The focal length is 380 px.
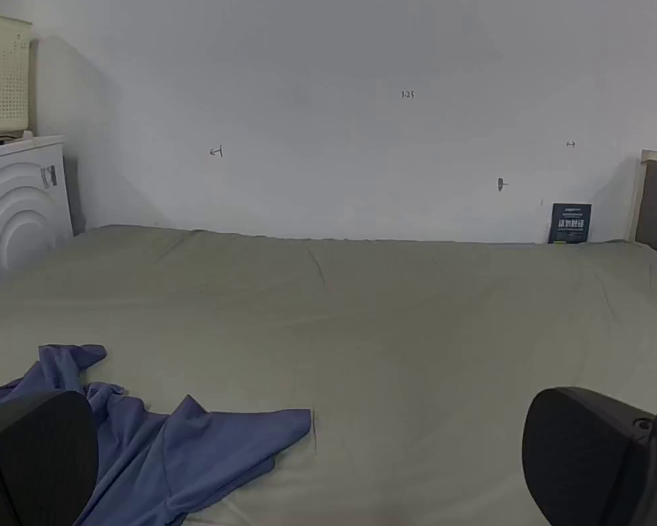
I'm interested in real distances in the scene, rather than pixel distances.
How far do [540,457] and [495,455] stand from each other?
1.419ft

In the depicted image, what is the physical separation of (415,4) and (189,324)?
1.133 metres

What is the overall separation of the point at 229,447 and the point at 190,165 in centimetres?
106.1

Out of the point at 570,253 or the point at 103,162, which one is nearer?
the point at 570,253

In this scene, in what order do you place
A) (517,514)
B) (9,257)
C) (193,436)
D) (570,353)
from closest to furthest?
(517,514) → (193,436) → (570,353) → (9,257)

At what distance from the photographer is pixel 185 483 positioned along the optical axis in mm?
379

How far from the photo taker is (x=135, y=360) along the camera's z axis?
1.894 feet

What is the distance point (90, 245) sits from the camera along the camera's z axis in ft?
3.416

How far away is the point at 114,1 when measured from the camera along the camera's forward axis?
1030 mm

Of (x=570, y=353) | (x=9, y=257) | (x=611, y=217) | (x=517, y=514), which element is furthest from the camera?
(x=611, y=217)

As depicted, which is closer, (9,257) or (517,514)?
(517,514)

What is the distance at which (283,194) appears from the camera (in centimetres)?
126.4

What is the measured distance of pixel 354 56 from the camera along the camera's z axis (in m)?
1.081

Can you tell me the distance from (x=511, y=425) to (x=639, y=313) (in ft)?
1.673

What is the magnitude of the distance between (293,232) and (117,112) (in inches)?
32.01

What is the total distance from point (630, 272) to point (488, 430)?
788 millimetres

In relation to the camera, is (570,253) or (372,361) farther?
(570,253)

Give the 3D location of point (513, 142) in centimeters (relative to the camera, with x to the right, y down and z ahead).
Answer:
(63.5, -38.9, 114.4)

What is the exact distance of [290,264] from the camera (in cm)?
99.7

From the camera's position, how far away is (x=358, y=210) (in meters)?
1.266

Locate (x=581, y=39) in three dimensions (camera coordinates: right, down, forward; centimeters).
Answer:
(90.8, -74.2, 97.9)

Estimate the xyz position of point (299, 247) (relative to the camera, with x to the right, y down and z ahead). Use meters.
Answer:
(-0.085, -0.046, 1.122)

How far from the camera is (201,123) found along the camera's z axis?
46.99 inches
